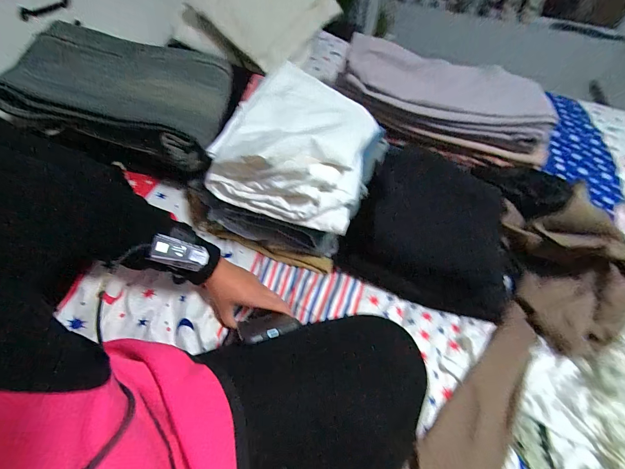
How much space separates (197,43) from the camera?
78.8 cm

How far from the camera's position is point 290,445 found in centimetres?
38.3

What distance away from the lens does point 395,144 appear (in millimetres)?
762

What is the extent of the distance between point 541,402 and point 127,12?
119.7cm

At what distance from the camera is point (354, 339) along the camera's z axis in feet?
1.390

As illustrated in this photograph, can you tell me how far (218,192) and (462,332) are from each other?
0.456m

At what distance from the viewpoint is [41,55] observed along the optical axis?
1.722 ft

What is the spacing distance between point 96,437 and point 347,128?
0.497 m

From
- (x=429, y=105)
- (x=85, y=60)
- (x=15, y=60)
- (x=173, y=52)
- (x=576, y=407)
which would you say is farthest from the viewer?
(x=429, y=105)

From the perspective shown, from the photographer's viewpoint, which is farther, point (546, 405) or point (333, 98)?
point (333, 98)

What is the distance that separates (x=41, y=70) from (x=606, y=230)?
3.303 ft

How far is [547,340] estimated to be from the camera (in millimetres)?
516

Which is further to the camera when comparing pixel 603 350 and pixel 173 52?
pixel 173 52

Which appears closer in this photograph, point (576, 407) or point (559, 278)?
point (576, 407)

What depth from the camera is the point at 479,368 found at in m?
0.488

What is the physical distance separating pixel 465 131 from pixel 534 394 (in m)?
0.513

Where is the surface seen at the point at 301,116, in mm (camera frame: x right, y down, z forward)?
(-20, -195, 524)

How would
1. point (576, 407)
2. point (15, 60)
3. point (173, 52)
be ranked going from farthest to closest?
point (173, 52), point (15, 60), point (576, 407)

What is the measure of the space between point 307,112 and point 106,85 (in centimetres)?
35.9

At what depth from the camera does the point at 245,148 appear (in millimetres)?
453

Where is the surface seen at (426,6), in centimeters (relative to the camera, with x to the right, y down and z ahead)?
(82.9, -166.5, 235.1)

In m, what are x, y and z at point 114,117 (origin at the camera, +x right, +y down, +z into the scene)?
(-0.311, -0.183, 0.483)

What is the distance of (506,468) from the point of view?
413mm
